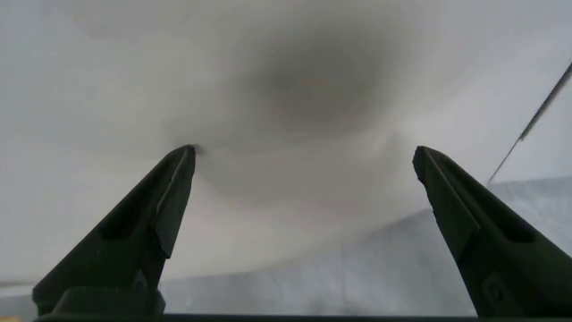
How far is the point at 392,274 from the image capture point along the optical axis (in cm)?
58.1

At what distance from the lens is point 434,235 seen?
565mm

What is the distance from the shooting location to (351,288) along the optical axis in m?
0.612

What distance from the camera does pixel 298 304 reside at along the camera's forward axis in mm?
658

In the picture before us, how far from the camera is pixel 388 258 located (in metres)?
0.593

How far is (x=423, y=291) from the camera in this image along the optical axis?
21.52 inches

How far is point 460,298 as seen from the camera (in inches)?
20.38

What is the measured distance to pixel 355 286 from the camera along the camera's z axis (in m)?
0.609

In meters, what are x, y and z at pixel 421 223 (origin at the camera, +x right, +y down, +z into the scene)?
(0.276, 0.125, 0.583)

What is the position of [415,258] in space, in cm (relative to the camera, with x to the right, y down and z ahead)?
(25.7, 19.2, 56.9)

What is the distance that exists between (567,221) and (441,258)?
0.661 ft

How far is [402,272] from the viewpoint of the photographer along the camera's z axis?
0.573 meters

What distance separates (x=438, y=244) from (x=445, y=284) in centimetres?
7.2

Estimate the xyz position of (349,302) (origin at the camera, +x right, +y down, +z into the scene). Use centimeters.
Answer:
(13.8, 29.6, 60.7)
